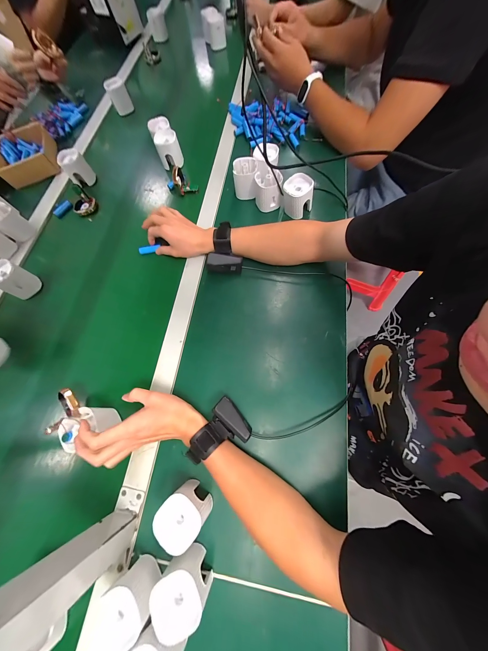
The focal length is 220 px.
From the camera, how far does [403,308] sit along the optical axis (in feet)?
1.009

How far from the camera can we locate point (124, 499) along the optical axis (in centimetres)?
33.4

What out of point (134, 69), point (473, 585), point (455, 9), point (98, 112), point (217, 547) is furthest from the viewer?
point (134, 69)

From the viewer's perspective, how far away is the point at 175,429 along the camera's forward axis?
316 millimetres

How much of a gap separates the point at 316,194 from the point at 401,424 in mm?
508

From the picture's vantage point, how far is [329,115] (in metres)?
0.607

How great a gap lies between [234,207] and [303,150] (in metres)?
0.267

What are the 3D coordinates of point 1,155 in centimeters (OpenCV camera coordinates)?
(-69.7, -48.7, 65.1)

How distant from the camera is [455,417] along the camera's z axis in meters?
0.213

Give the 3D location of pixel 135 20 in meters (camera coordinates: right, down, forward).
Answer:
(-0.445, -1.254, 0.935)

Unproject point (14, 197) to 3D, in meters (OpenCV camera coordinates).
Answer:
(-0.667, -0.371, 0.656)

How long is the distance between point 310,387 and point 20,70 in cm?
116.2

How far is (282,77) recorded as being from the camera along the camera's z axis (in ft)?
2.019

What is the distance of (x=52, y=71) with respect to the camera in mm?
742

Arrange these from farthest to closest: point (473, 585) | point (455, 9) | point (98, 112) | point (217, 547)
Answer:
point (98, 112) > point (455, 9) > point (217, 547) > point (473, 585)

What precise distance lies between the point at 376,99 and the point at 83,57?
1238 millimetres

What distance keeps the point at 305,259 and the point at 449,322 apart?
25.8 centimetres

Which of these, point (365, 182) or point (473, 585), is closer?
point (473, 585)

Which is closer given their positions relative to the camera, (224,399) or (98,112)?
(224,399)

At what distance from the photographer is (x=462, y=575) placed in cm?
17.4

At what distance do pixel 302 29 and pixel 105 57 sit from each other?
915 mm

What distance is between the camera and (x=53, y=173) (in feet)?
2.087
